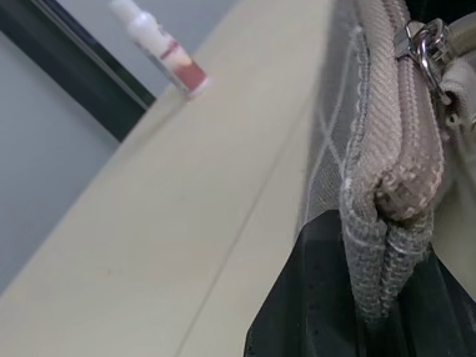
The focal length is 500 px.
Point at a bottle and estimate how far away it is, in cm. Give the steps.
Pixel: (166, 54)
Opposite edges: (148, 55), (169, 34)
Apparent span = sqrt((169 - 148)^2 + (55 - 34)^2) = 30 px
True span: about 3.6 cm
Depth = focal length * true span / apparent span = 500 * 3.6 / 30 = 60.0 cm
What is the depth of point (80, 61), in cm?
91.1
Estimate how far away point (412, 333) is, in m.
0.063
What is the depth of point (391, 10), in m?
0.089
